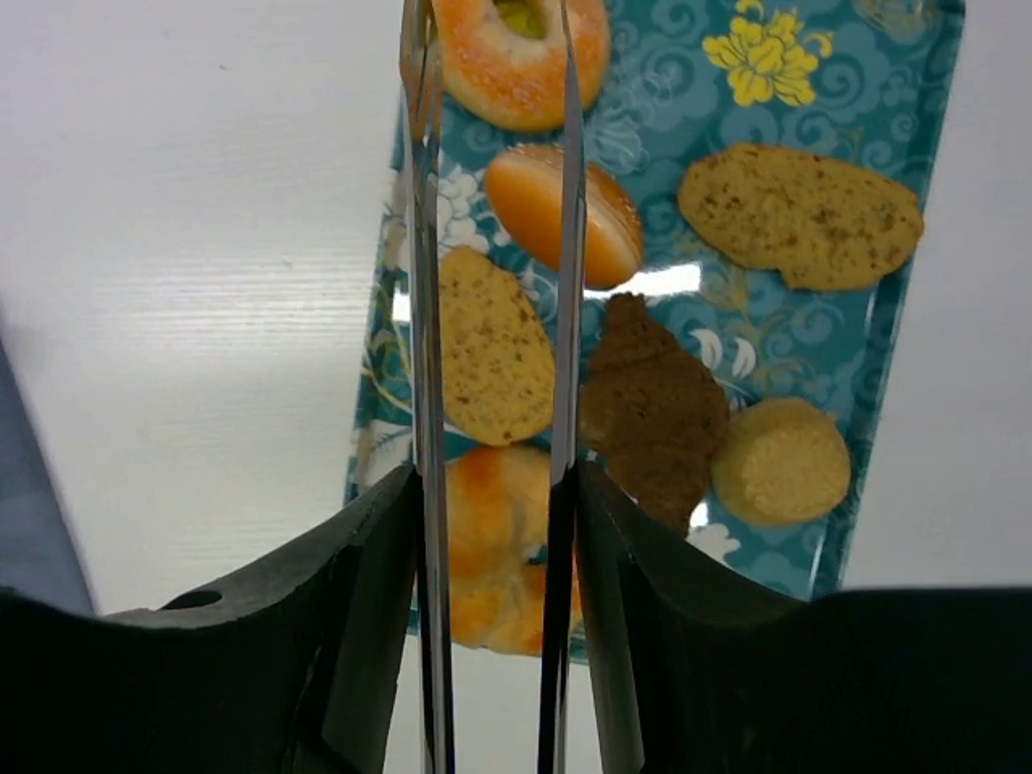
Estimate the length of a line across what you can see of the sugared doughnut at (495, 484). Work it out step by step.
Real size ≈ 10.2 cm
Edges: (498, 449), (498, 650)
Apparent size = 650 - 449 = 201 px
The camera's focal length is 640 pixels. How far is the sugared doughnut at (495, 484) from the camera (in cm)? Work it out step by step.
Distance = focal length · real size / apparent size = 640 · 10.2 / 201 = 32.5 cm
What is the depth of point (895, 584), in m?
0.345
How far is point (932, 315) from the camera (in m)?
0.328
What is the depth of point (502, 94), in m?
0.290
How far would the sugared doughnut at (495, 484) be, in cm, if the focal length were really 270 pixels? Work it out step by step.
Distance = focal length · real size / apparent size = 270 · 10.2 / 201 = 13.7 cm
